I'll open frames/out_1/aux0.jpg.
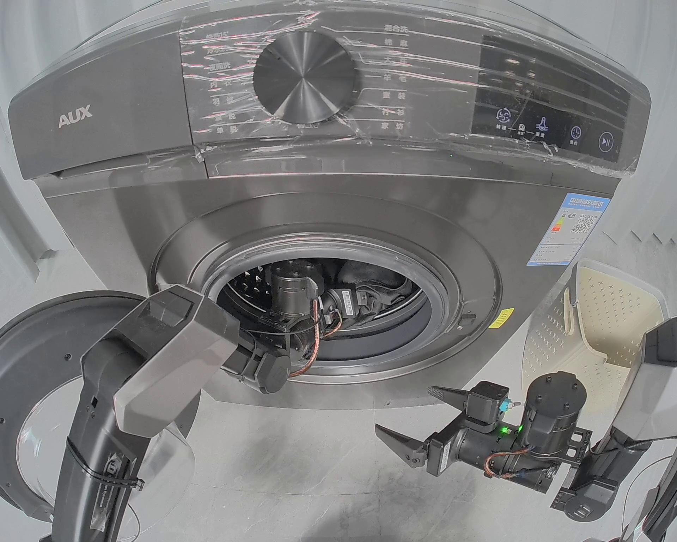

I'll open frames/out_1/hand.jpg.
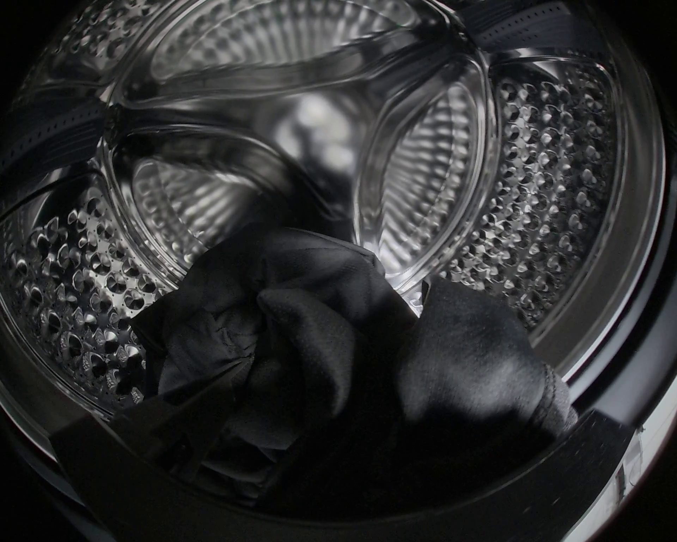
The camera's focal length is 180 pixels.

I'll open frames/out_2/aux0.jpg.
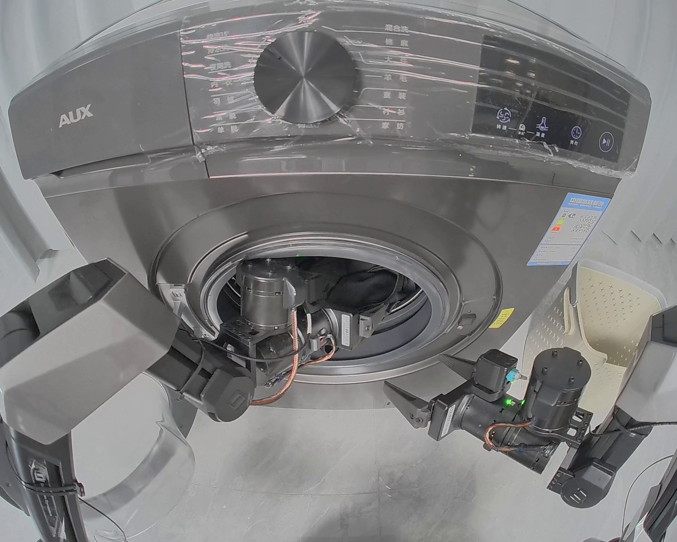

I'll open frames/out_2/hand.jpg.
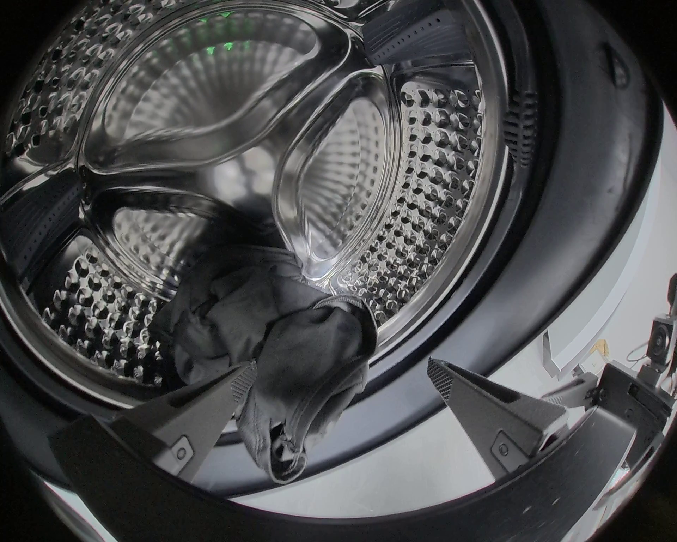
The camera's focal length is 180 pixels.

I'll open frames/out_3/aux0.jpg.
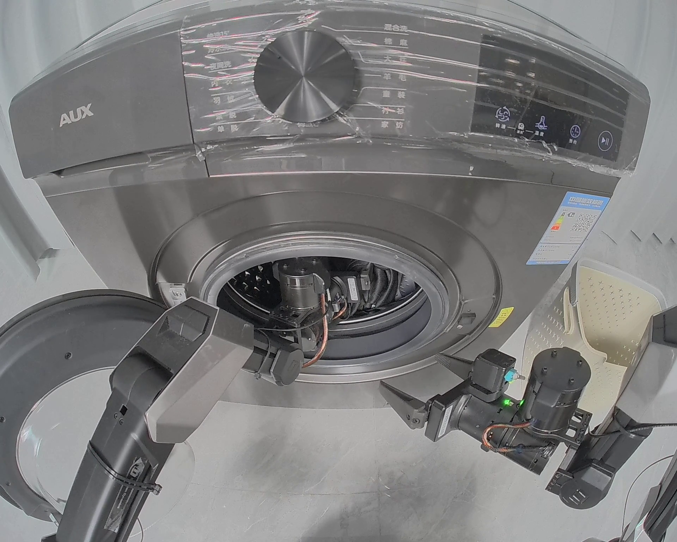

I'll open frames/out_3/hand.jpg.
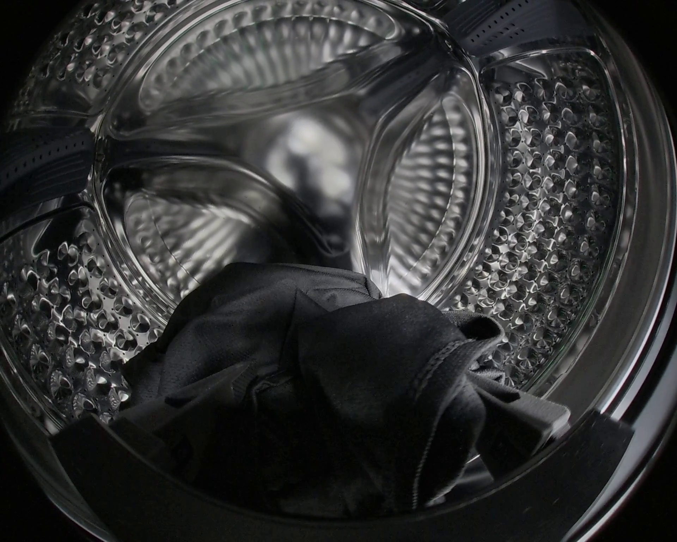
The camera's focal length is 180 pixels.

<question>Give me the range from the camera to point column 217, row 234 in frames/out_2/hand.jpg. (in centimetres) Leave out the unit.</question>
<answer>23.4</answer>
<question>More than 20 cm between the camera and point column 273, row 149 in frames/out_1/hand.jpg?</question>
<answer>No.</answer>
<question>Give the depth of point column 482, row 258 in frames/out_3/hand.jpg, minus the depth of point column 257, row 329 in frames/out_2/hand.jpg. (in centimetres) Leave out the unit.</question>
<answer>8.0</answer>
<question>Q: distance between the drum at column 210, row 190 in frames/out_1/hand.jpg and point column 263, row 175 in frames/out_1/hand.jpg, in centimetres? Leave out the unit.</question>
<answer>6.5</answer>
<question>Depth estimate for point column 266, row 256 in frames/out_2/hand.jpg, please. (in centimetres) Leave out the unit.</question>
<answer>22.1</answer>
